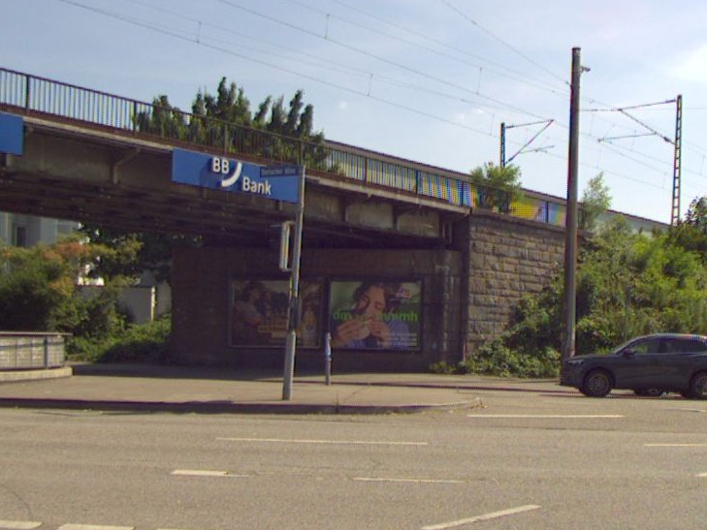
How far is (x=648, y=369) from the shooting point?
82.0 feet

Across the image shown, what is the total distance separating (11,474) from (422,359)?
28376mm

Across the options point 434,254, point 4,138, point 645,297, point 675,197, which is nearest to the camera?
point 4,138

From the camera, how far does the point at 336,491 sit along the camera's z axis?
8.71 m

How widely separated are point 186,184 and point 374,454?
61.1 ft

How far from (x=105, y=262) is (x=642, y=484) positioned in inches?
1669

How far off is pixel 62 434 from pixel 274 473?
4.39 meters

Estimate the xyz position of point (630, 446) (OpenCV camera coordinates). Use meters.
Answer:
(3.66, 2.32, 12.73)

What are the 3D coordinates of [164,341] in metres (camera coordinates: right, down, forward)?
(-7.57, 2.97, 38.04)

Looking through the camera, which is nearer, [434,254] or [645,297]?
[434,254]

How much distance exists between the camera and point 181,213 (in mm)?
32953

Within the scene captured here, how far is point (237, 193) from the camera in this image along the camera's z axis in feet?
98.9

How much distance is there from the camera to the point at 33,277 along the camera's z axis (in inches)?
1609

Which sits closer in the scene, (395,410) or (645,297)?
(395,410)

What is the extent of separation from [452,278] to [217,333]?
9.41 metres

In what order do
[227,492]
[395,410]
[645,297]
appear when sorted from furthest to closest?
[645,297], [395,410], [227,492]

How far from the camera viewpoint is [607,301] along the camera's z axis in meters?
39.4

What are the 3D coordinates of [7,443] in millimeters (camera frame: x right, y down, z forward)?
(-4262, 2116, 11590)

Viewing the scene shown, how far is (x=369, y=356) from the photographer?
37.2 meters

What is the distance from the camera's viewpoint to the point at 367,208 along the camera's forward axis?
114 ft

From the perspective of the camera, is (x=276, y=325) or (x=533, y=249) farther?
(x=533, y=249)

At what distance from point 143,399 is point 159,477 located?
302 inches

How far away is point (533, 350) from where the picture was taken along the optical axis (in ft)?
124
